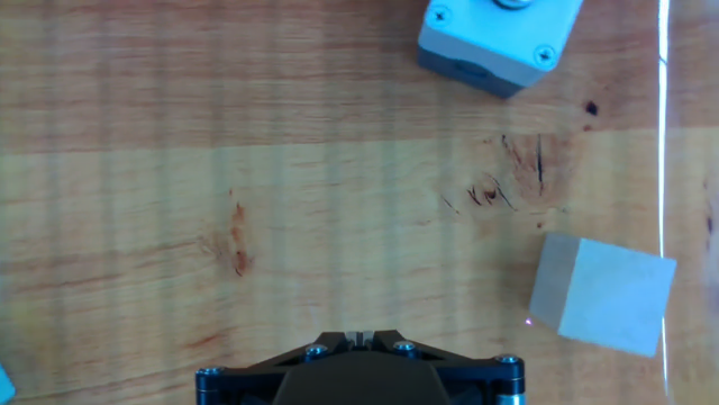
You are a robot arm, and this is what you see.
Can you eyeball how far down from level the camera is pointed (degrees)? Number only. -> 88
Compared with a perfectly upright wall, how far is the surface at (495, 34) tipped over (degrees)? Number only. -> 88
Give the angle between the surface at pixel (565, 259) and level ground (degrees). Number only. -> 89
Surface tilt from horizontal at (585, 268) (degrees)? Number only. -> 0
